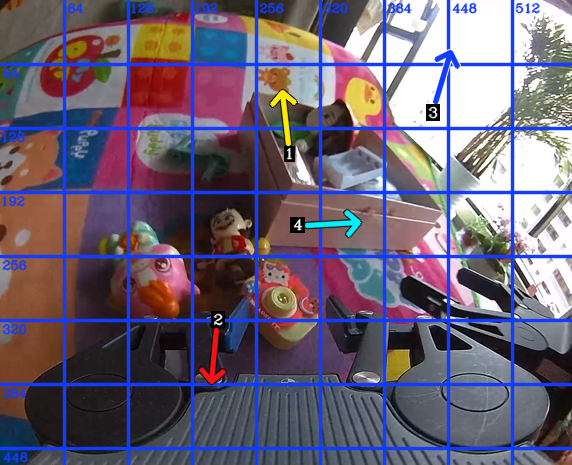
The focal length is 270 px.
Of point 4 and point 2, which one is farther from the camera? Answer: point 4
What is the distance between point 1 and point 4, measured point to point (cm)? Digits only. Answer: 32.8
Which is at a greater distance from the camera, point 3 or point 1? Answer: point 3
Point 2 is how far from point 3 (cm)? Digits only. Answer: 288.8
